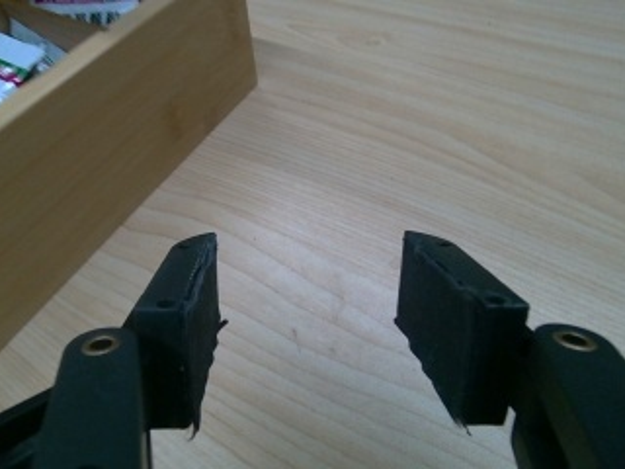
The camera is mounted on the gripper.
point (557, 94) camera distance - 24.4 centimetres.
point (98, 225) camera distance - 18.3 centimetres.
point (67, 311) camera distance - 17.1 centimetres.
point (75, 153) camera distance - 15.8 centimetres.
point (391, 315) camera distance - 17.0 centimetres.
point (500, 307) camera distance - 7.2 centimetres.
